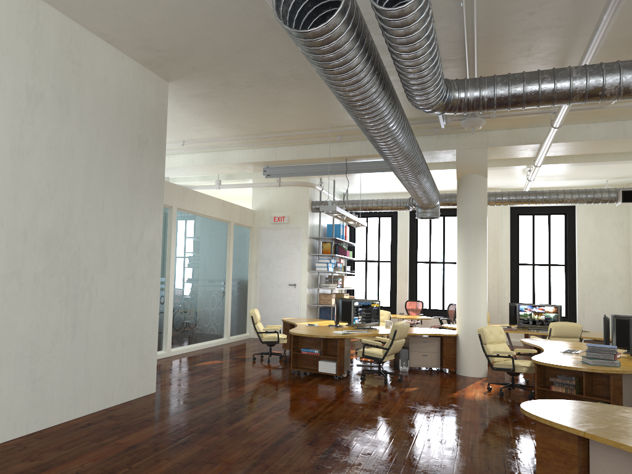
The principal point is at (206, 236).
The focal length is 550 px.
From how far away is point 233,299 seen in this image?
46.3ft

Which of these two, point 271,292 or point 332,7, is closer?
point 332,7

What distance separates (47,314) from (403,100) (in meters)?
6.10

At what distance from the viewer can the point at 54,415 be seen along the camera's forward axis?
19.2 feet

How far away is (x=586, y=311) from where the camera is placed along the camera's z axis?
1470 centimetres

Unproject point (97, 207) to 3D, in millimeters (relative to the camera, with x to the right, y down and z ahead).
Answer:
(-1298, -355, 6491)

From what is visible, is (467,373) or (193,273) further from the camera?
(193,273)

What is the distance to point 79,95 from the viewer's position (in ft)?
20.4

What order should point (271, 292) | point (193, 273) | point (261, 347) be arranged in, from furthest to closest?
point (271, 292) → point (261, 347) → point (193, 273)

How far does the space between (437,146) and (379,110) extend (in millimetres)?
5407

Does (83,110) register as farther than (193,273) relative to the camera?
No

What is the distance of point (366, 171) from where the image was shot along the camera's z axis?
11266 mm

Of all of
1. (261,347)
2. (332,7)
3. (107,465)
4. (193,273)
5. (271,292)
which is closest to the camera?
(332,7)

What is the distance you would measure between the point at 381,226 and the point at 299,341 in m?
14.8

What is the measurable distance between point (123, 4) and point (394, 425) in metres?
5.56

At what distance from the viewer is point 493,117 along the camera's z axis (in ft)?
28.9

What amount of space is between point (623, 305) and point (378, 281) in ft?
20.6

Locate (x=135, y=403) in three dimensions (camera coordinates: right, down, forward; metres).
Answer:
(-0.90, 2.12, 6.94)

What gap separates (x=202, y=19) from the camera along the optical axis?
5.96 metres

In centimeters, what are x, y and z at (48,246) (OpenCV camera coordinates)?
(-166, 10, 576)

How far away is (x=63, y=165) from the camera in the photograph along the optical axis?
596 cm

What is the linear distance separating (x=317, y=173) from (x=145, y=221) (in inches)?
215

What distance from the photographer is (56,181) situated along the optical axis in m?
5.87
